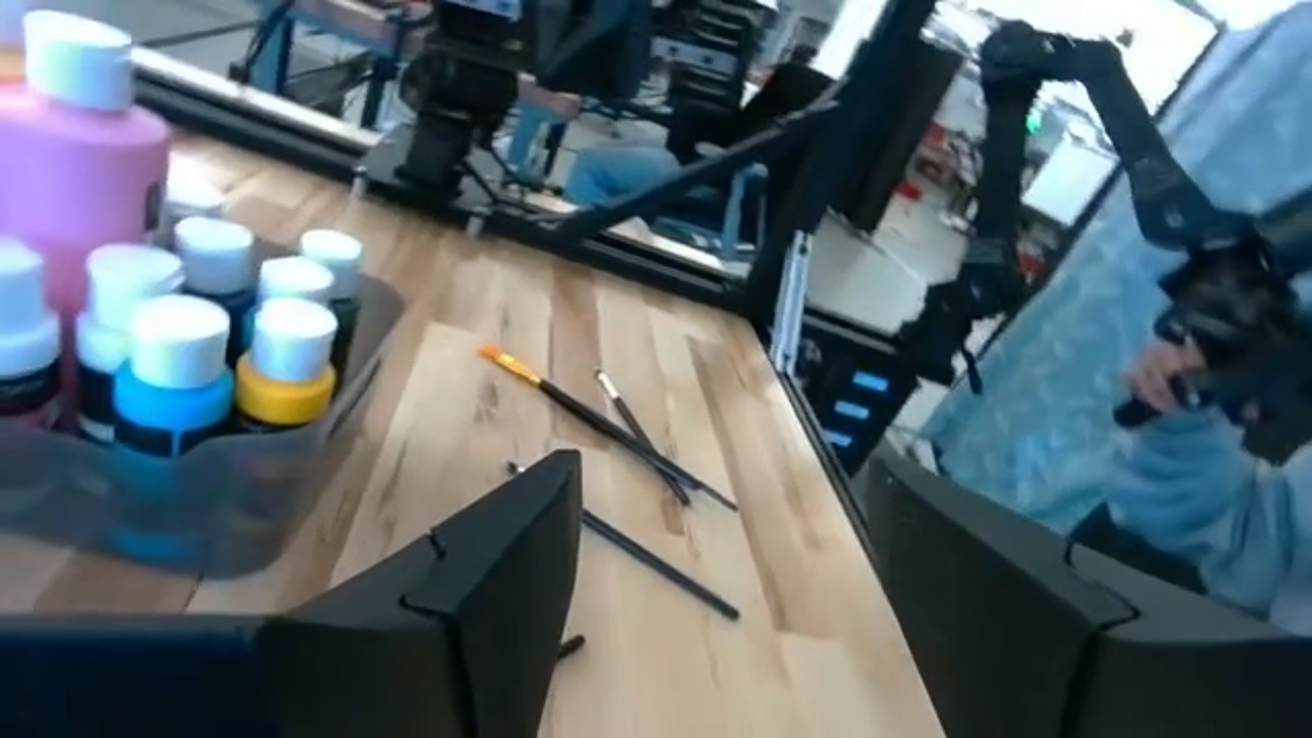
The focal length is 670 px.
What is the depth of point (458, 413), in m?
0.395
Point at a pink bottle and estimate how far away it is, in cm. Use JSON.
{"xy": [85, 144], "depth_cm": 22.0}
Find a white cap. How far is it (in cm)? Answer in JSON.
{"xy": [179, 329], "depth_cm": 21.3}
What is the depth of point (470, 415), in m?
0.399
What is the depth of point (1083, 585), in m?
0.063
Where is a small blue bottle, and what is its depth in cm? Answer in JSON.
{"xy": [175, 376], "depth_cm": 21.5}
